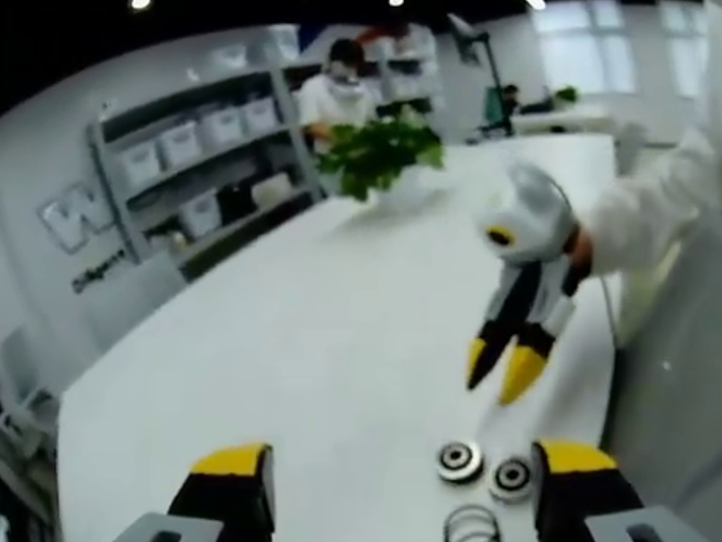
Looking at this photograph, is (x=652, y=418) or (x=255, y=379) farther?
(x=255, y=379)

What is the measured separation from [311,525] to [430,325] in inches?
12.01

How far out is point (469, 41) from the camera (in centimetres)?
169.4

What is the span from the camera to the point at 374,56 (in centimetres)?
311.2

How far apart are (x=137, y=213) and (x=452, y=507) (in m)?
2.708

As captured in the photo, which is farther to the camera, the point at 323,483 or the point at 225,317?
the point at 225,317

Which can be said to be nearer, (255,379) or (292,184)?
(255,379)

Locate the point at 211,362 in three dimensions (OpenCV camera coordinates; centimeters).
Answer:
(-28.1, 16.4, 55.5)

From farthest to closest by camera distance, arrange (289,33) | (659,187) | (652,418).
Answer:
(289,33) > (659,187) > (652,418)

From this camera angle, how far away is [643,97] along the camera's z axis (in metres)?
2.875

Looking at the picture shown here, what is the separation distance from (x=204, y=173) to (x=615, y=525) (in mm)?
2942

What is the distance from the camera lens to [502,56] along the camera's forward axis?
3.903 m

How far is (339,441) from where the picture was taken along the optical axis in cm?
32.2

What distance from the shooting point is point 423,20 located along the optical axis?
387.3 centimetres

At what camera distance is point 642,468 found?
152mm

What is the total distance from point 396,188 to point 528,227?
71.0 cm

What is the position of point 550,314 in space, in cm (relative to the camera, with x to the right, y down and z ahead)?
(14.7, 3.2, 22.6)

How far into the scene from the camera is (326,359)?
1.507ft

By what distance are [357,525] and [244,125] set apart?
2.454 meters

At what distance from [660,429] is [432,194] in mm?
955

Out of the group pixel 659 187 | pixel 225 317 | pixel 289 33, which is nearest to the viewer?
pixel 659 187

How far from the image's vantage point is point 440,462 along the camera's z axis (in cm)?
24.3

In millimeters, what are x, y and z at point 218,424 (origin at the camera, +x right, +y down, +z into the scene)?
(-208, 211, 401)
